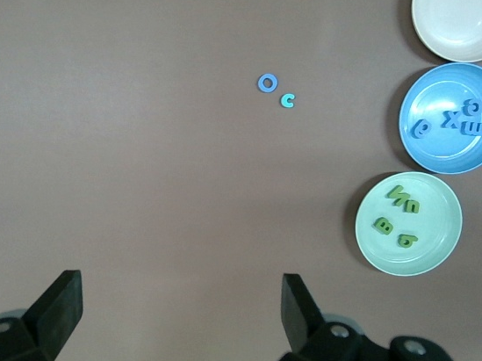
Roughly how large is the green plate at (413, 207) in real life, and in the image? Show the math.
Actual size ≈ 19.4 cm
Opposite edges: (356, 223), (461, 223)
Size in the image = 461 - 356 = 105 px
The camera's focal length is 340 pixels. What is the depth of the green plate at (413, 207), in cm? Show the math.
Distance from the camera = focal length · actual size / size in the image = 340 · 19.4 / 105 = 62.8 cm
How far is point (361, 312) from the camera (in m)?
0.67
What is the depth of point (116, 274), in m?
0.66
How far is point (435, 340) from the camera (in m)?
0.67
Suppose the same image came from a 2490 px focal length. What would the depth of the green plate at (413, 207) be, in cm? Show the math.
Distance from the camera = focal length · actual size / size in the image = 2490 · 19.4 / 105 = 460.1 cm
